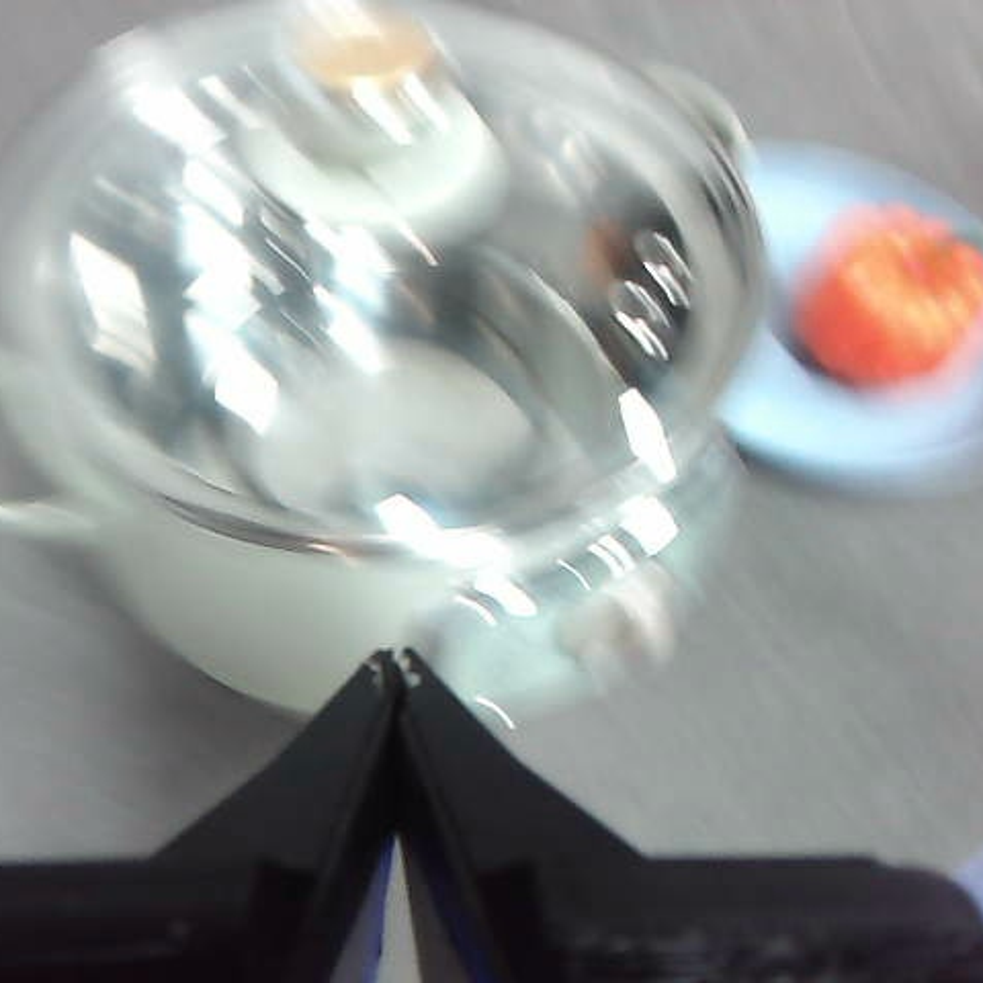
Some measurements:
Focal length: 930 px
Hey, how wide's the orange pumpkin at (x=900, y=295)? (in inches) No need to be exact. About 3 inches
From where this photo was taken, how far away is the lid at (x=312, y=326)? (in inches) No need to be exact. About 16 inches
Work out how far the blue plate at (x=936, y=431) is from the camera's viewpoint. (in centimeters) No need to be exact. About 43 centimeters
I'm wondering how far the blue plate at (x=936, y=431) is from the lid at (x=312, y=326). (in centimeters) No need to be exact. About 29 centimeters
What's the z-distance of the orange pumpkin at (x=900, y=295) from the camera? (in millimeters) About 409 millimeters
